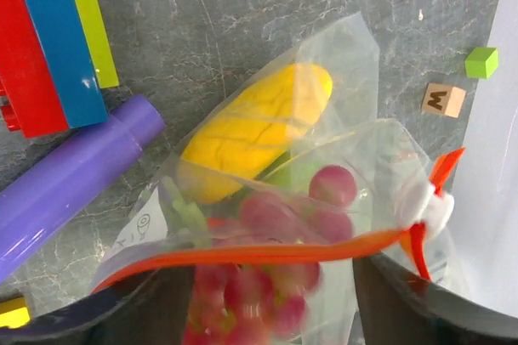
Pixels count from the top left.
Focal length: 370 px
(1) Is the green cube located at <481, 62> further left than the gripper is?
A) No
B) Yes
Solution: A
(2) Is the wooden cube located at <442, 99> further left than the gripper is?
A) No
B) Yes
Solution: A
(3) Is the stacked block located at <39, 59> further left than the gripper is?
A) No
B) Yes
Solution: B
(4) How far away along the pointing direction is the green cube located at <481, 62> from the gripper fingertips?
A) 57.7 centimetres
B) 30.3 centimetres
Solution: B
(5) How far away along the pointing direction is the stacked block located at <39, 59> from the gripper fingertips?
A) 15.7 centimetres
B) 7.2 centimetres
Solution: B
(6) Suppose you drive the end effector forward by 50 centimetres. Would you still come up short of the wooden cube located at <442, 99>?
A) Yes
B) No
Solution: B
